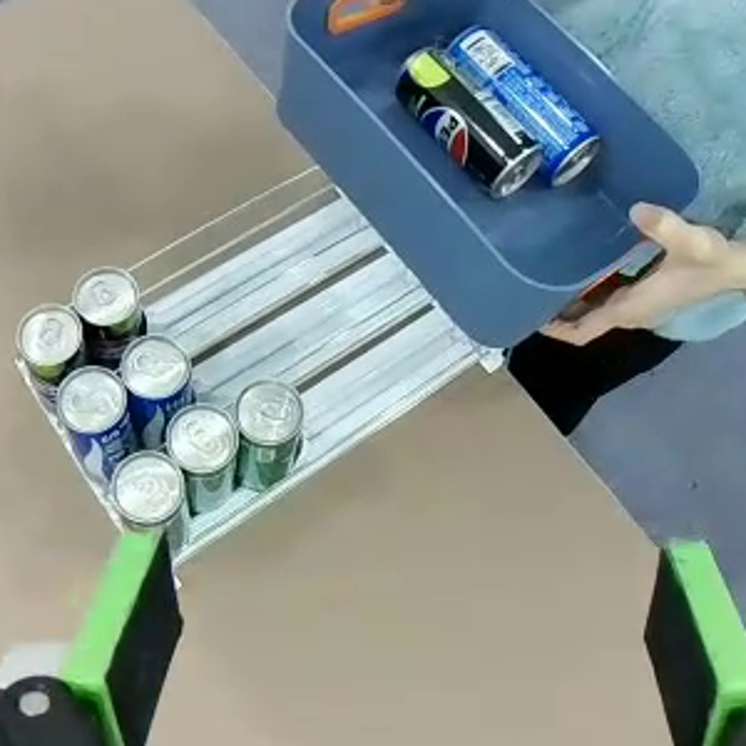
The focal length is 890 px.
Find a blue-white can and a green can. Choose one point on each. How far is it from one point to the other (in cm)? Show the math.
Blue-white can: pixel (486, 63), depth ≈ 64.6 cm
Green can: pixel (269, 414), depth ≈ 63.9 cm
Difference across the image ≈ 30.3 cm
Depth difference = 64.6 − 63.9 = 0.7 cm
Distance = √(difference across the image² + depth difference²) = √(30.3² + 0.7²) = 30.3 cm
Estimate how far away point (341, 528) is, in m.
0.750
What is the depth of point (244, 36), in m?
2.150
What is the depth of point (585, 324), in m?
0.579
